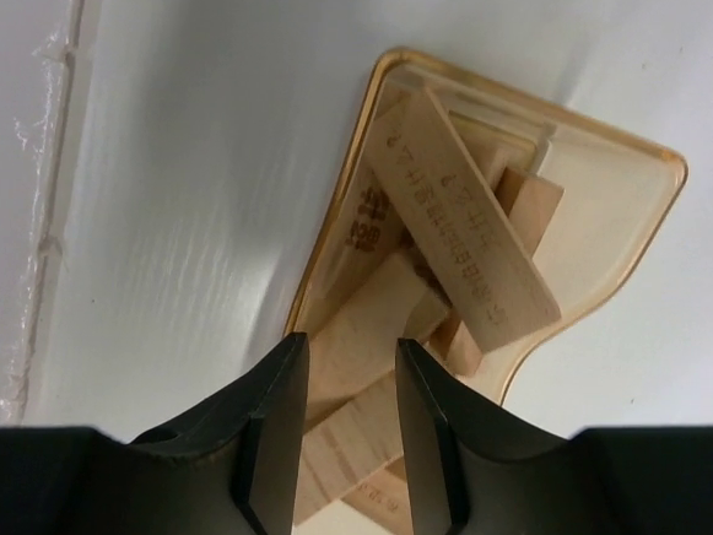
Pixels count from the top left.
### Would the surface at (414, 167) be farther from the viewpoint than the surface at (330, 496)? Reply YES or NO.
NO

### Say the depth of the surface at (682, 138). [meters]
0.177 meters

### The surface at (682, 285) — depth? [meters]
0.200 meters

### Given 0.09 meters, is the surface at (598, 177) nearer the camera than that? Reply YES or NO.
NO

